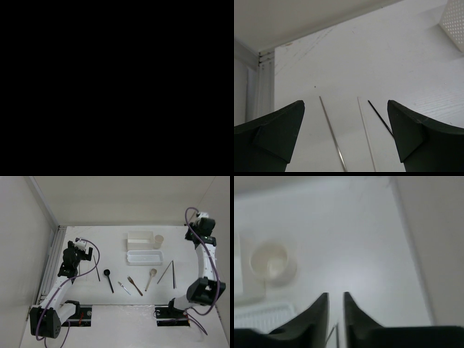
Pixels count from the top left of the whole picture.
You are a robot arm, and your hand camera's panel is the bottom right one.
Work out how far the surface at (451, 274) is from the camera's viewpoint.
Roughly 0.345 meters
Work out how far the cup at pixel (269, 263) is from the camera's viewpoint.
Roughly 0.411 meters
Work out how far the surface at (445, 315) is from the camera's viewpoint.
Roughly 0.387 meters
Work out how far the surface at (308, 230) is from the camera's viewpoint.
Roughly 0.446 meters
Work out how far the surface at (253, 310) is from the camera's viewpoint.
Roughly 0.390 meters
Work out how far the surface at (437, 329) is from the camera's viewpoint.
Roughly 0.033 meters
